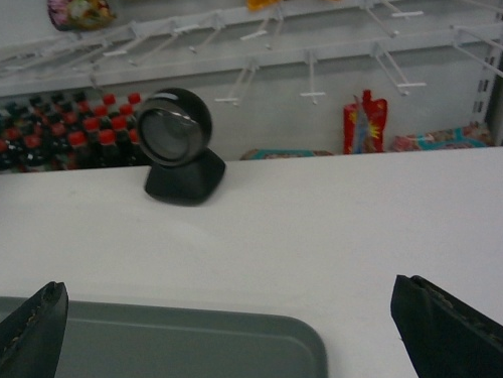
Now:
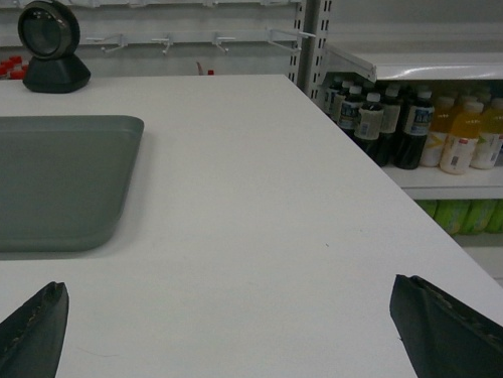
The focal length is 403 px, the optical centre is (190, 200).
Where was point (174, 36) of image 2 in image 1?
[319, 52]
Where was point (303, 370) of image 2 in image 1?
out of view
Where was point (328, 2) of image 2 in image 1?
out of view
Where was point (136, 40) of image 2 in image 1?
[270, 61]
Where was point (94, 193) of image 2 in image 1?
out of view
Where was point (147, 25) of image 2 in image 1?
[284, 41]
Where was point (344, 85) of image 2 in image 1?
out of view
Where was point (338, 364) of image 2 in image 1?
out of view
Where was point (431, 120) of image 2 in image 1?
out of view
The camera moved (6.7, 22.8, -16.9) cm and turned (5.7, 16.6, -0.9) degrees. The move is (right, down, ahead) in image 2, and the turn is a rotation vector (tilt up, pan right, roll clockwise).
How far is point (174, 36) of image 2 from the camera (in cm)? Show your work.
Same point in image 1: (319, 52)
Lens distortion: small
Without the rotation = (319, 52) rotated by (-5.7, -16.6, 0.9) degrees = (198, 103)
Shift in y = 103 - 36 = 67 px
Pixels from centre = 103 - 200 = -97 px
Depth = (focal length * move down - pixels from centre * move ahead) / shift = (403 * 22.8 - (-97) * (-16.9)) / 67 = (9188.4 - 1639.3) / 67 = 7549.1 / 67 = 112.7 cm
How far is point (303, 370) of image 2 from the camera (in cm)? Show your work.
Same point in image 1: out of view, so can't triangulate
Estimated depth ~ 20.2 cm
